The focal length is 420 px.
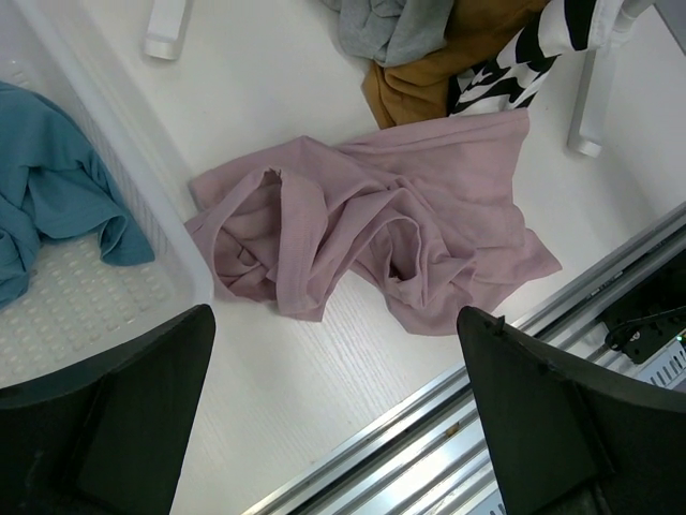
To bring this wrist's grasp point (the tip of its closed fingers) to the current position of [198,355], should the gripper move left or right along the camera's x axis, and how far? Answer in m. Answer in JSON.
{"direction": "left", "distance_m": 0.044}

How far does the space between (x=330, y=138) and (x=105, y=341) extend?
292 millimetres

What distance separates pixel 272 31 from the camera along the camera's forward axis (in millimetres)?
449

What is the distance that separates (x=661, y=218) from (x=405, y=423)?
410mm

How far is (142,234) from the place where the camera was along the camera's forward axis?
367 mm

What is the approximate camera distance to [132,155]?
298 millimetres

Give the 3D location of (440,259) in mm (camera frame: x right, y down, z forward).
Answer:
(93, -2, 409)

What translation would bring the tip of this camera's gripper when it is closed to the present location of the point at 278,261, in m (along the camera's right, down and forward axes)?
(-0.060, -0.019, 0.238)

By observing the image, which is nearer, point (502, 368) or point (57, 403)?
point (57, 403)

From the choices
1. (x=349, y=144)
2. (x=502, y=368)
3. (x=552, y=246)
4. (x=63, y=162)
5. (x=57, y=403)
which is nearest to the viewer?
(x=57, y=403)

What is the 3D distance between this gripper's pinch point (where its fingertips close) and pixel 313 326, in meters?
0.267

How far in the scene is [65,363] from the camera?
0.361 m

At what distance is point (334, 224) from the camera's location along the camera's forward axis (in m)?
0.387

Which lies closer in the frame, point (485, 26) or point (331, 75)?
point (485, 26)

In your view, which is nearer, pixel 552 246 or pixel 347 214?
pixel 347 214

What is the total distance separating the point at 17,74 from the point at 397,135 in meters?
0.363

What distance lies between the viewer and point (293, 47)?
1.478ft

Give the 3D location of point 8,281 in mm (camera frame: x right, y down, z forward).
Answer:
(-273, 16, 336)

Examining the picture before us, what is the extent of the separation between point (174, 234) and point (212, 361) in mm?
143

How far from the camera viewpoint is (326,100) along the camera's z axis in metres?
0.449

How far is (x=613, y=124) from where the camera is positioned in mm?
520

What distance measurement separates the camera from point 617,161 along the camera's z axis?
513mm

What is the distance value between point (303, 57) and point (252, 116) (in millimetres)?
91

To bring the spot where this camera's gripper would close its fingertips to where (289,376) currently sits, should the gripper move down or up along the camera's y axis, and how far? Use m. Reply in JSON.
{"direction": "down", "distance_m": 0.090}

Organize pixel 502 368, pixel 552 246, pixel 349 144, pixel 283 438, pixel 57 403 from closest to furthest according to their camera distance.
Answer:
pixel 57 403, pixel 502 368, pixel 283 438, pixel 349 144, pixel 552 246

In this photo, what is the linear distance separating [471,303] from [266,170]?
0.788ft

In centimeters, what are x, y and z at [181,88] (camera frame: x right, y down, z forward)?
(-16.5, -17.5, 42.0)
